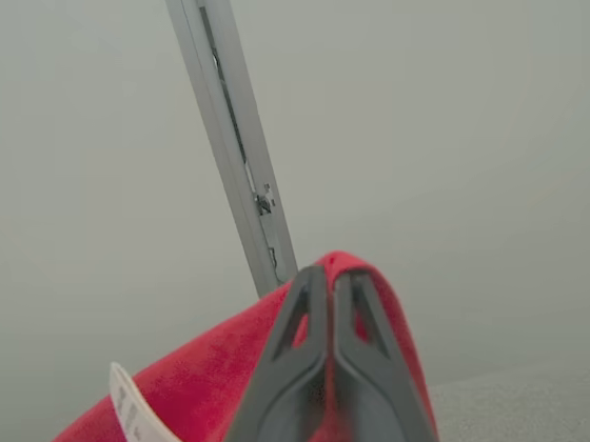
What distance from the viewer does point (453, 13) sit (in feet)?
2.070

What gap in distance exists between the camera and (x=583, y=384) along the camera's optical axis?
17.82 inches

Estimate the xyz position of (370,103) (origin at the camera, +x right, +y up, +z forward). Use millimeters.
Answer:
(100, 156, 685)

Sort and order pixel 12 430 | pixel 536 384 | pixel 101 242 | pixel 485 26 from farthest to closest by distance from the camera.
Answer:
pixel 12 430 → pixel 101 242 → pixel 485 26 → pixel 536 384

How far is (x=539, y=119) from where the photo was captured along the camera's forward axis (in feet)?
2.266

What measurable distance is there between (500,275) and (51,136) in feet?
2.217

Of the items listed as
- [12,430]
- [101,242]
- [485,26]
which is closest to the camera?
[485,26]

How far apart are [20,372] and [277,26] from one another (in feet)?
2.161

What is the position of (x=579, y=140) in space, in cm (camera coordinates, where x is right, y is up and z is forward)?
(39.8, 11.2, 70.2)

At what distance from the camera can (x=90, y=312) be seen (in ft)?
2.630

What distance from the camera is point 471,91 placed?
675 millimetres

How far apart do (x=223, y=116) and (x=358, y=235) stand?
260 mm

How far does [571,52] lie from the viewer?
0.649m

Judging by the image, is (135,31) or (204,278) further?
(204,278)

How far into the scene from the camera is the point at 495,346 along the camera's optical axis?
857 mm

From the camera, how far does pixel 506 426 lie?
42.5 centimetres

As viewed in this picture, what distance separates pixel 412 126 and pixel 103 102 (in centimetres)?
40.7

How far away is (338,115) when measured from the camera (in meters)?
0.692

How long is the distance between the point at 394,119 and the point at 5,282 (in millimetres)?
603

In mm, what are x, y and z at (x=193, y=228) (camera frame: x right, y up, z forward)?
(-144, -12, 751)

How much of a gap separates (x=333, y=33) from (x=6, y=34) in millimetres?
401

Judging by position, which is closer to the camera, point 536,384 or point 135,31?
point 536,384

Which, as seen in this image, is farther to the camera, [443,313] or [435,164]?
[443,313]
